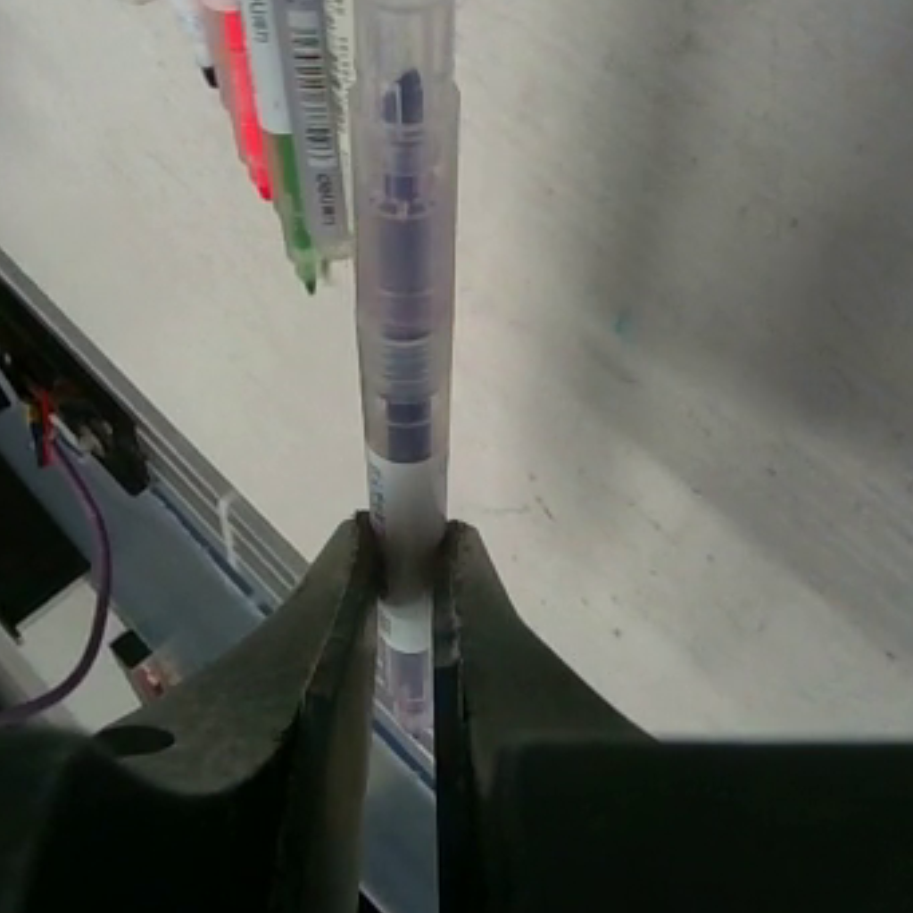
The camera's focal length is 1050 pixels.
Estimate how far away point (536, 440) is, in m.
0.199
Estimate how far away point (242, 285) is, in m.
0.259
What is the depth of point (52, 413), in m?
0.525
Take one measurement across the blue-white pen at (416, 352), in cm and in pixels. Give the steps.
True size ≈ 1.0 cm
Edges: (360, 352), (451, 352)
Apparent size = 451 − 360 = 91 px
